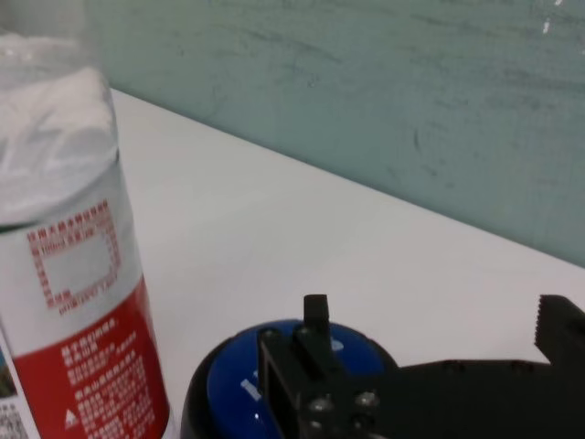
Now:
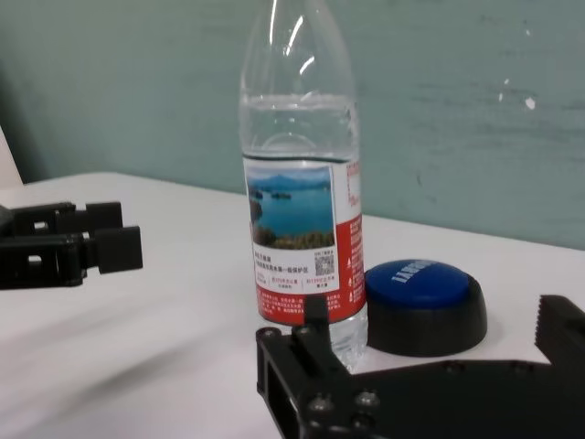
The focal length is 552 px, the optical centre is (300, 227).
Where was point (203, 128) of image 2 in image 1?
[173, 34]
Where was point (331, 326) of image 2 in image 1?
out of view
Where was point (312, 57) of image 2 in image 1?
out of view
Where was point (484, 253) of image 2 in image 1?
[484, 279]
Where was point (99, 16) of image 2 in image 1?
out of view
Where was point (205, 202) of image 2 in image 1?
[161, 136]
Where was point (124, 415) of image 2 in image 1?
out of view
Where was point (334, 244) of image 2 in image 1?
[15, 394]
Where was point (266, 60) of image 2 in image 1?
out of view
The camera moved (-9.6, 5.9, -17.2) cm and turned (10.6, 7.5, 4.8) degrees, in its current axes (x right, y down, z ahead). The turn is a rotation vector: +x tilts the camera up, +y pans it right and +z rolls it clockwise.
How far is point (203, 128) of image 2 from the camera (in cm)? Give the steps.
Match in image 1: (173, 34)
Lens distortion: small
With the camera's turn undone = (173, 34) rotated by (-10.6, -7.5, -4.8) degrees = (90, 151)
Shift in x = 90 - 203 = -113 px
Pixels from centre = 90 - 300 = -210 px
Depth = (focal length * move right - pixels from centre * move ahead) / shift = (552 * (-9.6) - (-210) * (-17.2)) / (-113) = (-5299.2 - 3612) / (-113) = -8911.2 / (-113) = 78.9 cm
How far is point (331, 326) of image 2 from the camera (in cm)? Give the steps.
Match in image 1: out of view, so can't triangulate
Estimated depth ~ 29.4 cm
